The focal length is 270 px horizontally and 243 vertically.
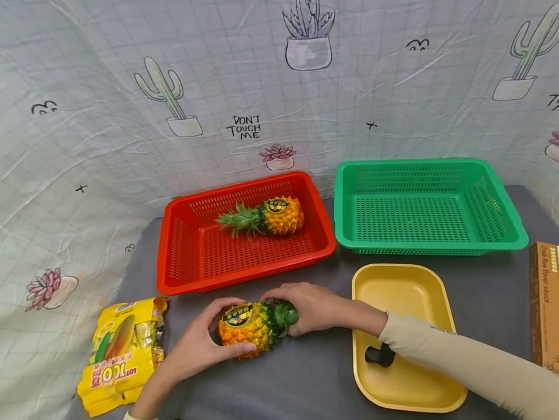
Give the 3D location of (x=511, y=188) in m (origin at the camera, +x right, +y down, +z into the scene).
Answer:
(0.606, -0.063, 0.656)

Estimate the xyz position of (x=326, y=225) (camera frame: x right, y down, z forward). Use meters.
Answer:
(0.098, 0.035, 0.558)

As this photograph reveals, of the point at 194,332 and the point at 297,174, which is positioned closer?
the point at 194,332

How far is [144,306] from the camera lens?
22.13 inches

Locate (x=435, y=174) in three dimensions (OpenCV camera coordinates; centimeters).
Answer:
(39.0, -9.8, 64.5)

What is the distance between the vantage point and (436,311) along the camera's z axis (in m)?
0.479

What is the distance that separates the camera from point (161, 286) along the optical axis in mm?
530

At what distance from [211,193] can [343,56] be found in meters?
0.442

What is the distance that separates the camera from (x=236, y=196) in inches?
27.54

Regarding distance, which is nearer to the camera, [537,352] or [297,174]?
[537,352]

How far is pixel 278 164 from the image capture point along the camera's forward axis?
66.8 centimetres

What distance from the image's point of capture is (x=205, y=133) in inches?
22.88

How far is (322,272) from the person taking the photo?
23.59 inches

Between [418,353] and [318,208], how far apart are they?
34.3cm

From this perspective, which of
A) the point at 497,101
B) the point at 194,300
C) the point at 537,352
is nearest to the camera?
the point at 537,352

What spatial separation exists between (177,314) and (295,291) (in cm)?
29.8

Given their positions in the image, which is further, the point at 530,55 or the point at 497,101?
the point at 497,101

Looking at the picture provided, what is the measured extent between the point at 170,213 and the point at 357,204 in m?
0.454

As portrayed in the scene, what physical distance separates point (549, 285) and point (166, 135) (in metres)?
0.803

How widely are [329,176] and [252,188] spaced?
0.650 ft

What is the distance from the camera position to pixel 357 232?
0.643 metres

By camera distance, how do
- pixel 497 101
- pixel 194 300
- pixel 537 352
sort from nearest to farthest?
pixel 537 352, pixel 497 101, pixel 194 300

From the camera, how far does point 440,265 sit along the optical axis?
0.580 metres
